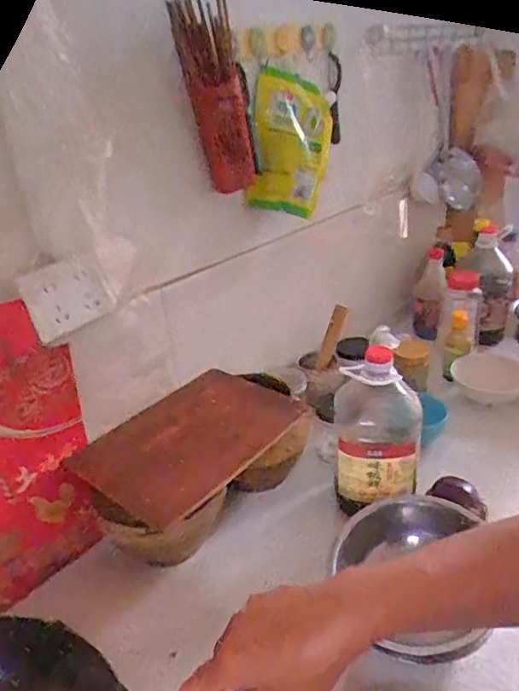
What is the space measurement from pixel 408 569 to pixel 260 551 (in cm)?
60.2

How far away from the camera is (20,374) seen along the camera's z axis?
27.11 inches

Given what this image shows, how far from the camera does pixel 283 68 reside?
0.904 m

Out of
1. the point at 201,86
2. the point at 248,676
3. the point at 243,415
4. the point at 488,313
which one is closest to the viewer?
the point at 248,676

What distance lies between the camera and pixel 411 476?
2.560 feet

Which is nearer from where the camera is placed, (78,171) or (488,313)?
(78,171)

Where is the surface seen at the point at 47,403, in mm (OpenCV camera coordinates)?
(-278, 77, 726)

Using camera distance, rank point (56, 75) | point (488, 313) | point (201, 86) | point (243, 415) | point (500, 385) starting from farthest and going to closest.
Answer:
1. point (488, 313)
2. point (500, 385)
3. point (243, 415)
4. point (201, 86)
5. point (56, 75)

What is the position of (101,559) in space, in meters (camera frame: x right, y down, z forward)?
(-0.232, 0.314, 0.813)

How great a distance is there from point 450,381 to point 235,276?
0.494 m

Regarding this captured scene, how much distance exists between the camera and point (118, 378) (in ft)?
2.605

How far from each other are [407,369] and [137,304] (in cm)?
58.6

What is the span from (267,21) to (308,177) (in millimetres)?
242

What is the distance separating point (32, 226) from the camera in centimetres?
67.5

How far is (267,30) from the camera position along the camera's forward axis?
85.6cm

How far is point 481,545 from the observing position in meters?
0.367

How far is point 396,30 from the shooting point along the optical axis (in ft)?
3.501

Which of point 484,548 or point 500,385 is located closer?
point 484,548

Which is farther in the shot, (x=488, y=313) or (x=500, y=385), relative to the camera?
(x=488, y=313)

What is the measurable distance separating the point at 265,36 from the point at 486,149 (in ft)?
2.634

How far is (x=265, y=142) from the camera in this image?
91.4cm

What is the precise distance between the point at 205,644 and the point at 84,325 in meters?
0.502

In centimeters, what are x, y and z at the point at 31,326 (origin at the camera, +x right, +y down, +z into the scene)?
(-28.1, -2.4, 68.0)
